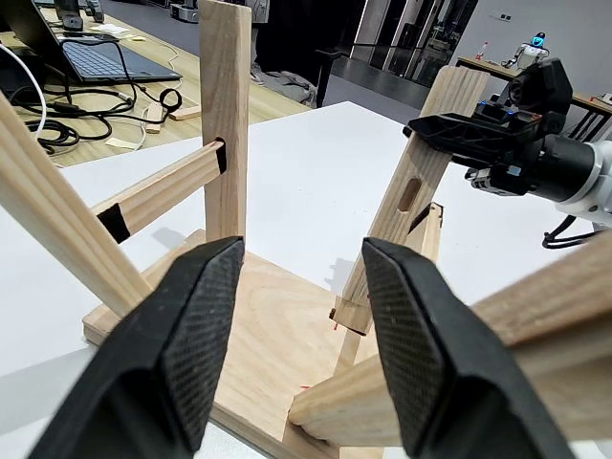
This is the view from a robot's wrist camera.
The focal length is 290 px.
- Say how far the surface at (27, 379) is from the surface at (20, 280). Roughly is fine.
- 10 cm.
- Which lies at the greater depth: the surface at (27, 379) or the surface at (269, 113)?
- The surface at (269, 113).
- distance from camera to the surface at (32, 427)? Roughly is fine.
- 18 cm.
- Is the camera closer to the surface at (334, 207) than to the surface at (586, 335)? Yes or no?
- No.
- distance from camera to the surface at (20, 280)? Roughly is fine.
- 25 cm.
